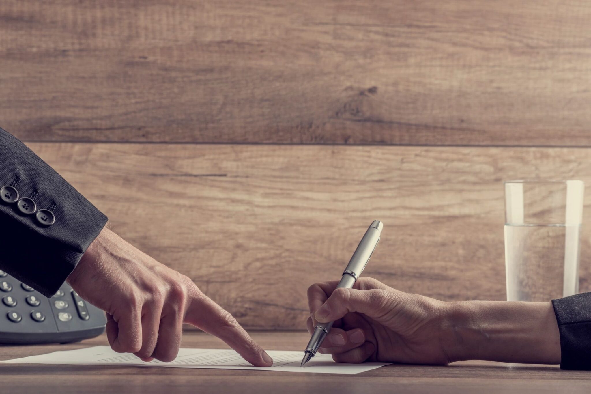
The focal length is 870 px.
(1) Estimate the distance between the camera and the glass of water at <542, 238>.
A: 831 millimetres
B: 1458 millimetres
C: 270 millimetres
D: 473 millimetres
Solution: A
(2) Estimate the distance between the camera and the silver fountain pen at <347, 283>.
A: 711 millimetres
B: 1157 millimetres
Solution: A
(3) Estimate the distance between the camera and pixel <92, 101>.
A: 1675 millimetres
B: 2976 millimetres
C: 943 millimetres
D: 5288 millimetres
Solution: C
(4) Estimate the distance between the camera and pixel <472, 180>.
A: 560 millimetres
B: 949 millimetres
Solution: B
